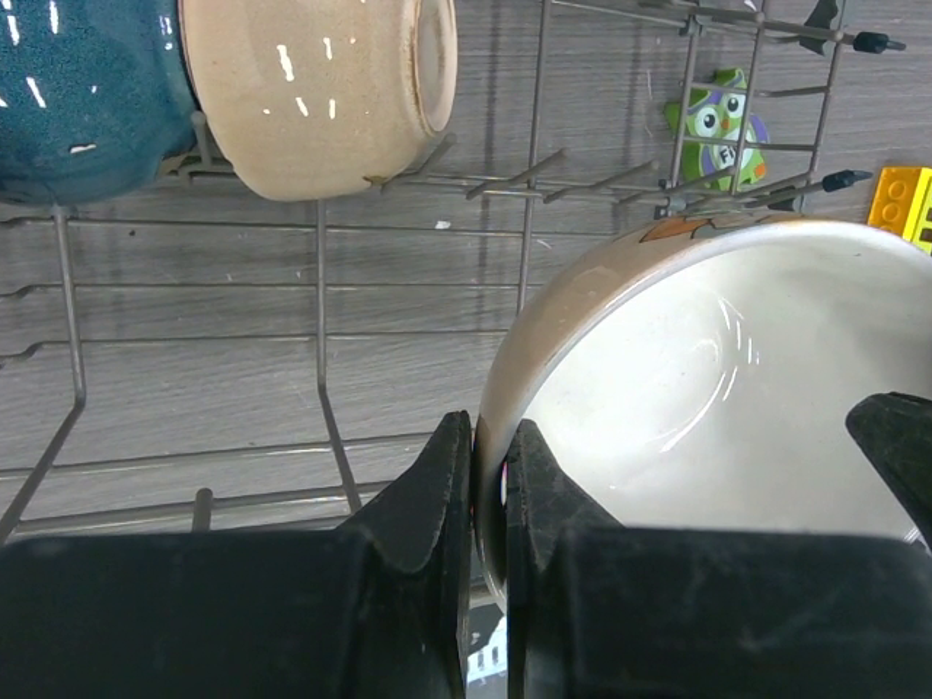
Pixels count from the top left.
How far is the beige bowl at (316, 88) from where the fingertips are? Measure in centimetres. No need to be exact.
13
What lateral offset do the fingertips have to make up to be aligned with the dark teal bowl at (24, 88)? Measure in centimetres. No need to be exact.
left by 13
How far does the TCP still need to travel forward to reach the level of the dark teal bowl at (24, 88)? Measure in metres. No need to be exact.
0.08
